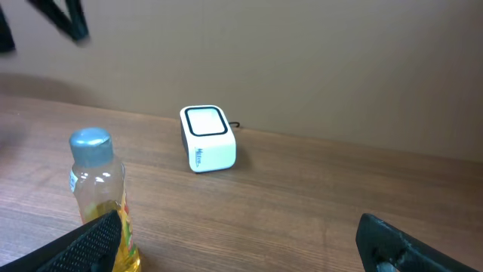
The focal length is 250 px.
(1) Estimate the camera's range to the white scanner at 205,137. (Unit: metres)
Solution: around 0.446 m
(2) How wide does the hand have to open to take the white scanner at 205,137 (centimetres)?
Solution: around 9.4 cm
